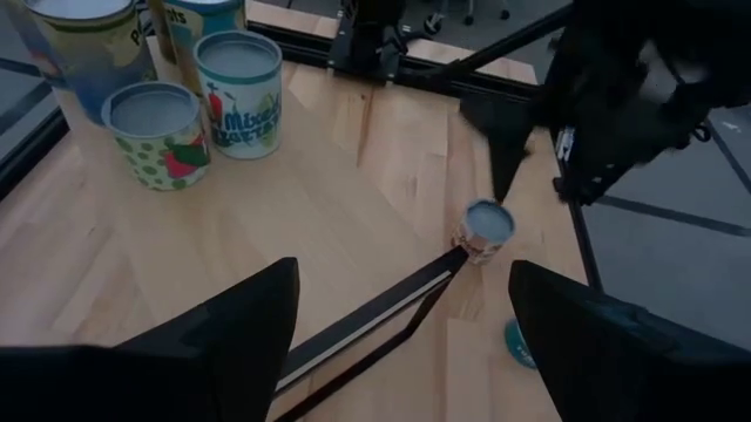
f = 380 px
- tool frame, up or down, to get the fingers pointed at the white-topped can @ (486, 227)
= down
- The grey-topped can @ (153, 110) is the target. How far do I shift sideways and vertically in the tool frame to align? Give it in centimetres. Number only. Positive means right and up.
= [-17.7, 3.3]
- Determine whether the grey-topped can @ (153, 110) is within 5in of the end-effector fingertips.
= no
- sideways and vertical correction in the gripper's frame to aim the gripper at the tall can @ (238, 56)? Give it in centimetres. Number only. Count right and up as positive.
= [-12.0, 7.1]
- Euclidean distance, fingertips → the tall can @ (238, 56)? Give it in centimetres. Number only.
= 26.3
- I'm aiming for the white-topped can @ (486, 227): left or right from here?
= right
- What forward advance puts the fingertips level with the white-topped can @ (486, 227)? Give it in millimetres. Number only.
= 331
